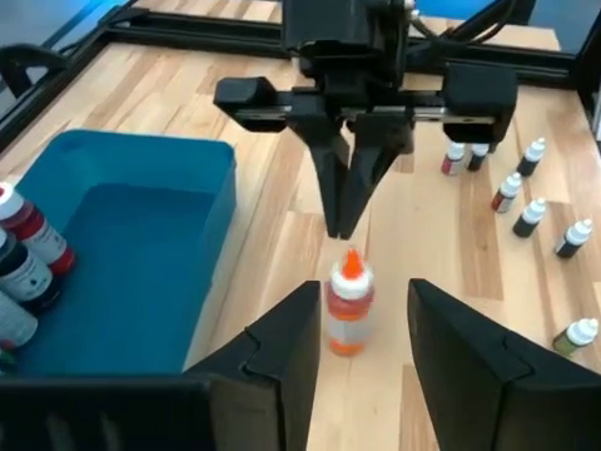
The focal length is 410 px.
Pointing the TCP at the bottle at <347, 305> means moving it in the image down.
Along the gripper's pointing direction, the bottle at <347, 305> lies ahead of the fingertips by 14.5 centimeters.
